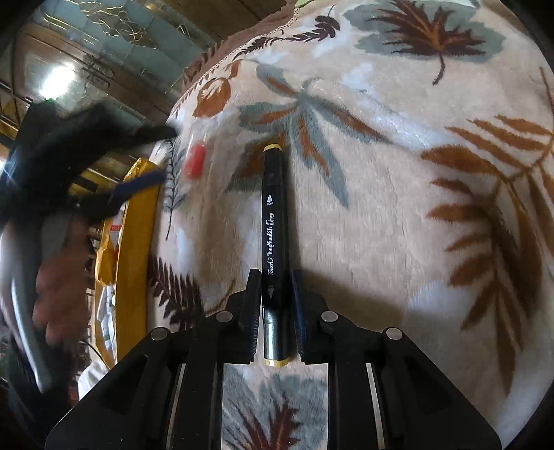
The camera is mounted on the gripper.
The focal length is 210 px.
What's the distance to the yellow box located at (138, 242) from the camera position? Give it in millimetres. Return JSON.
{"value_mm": 232}
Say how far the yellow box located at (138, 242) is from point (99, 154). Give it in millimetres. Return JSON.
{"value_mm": 178}
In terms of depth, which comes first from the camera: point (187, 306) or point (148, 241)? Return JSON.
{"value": "point (187, 306)"}
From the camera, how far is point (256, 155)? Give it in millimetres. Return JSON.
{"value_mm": 172}
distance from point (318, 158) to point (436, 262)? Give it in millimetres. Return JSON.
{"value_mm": 96}
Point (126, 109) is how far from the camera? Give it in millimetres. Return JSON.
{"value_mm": 1039}
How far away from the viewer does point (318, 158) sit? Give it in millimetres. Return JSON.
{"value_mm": 135}
